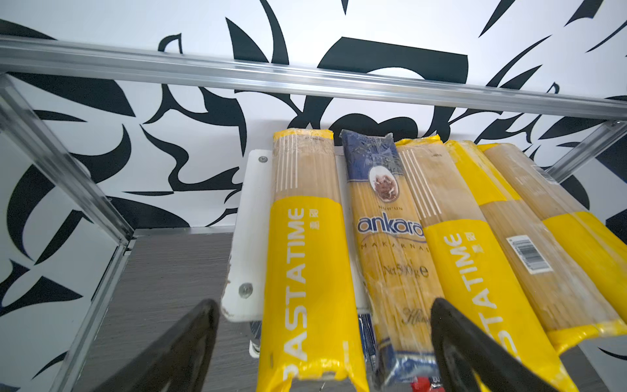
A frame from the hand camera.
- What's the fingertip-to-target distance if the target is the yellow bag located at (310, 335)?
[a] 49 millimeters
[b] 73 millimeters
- [b]
